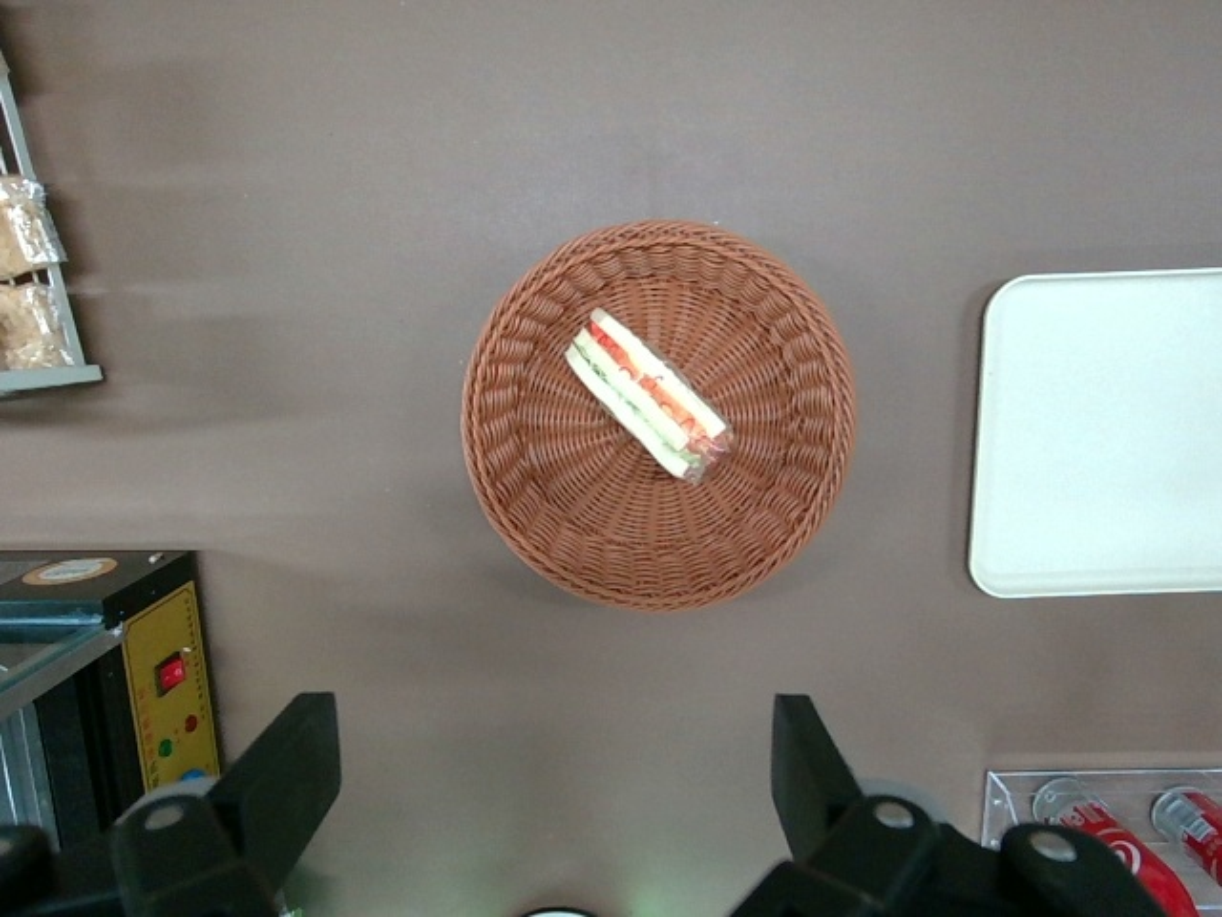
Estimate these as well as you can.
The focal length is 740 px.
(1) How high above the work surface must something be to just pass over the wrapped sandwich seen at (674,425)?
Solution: 5.1 in
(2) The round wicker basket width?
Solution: 11.4 in
